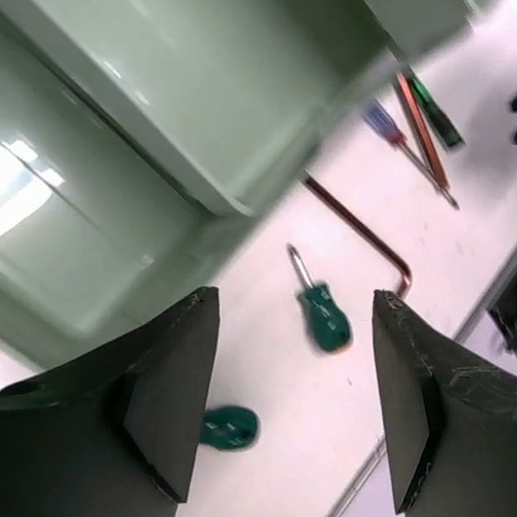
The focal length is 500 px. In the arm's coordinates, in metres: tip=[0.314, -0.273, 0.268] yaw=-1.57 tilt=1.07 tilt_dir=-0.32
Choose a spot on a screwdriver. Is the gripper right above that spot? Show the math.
Screwdriver: pixel (328, 322)
Where the gripper would land: (149, 296)
Error right in the picture ≈ 0.149 m
Error up in the picture ≈ -0.022 m
Picture right, in the arm's axes = (cos(yaw), sin(yaw)) = (cos(-1.57), sin(-1.57)) = (0.001, -1.000)
Picture up, in the arm's axes = (-sin(yaw), cos(yaw)) = (1.000, 0.001)
Move = error right · picture right + error up · picture up = 0.149 · (0.001, -1.000) + (-0.022) · (1.000, 0.001) = (-0.022, -0.149) m
New position = tip + move = (0.314, -0.273) + (-0.022, -0.149) = (0.292, -0.422) m
Distance to move = √((-0.022)² + (-0.149)²) = 0.151 m
Lined up (within 0.02 m)? 0.151 ≥ 0.02, so no
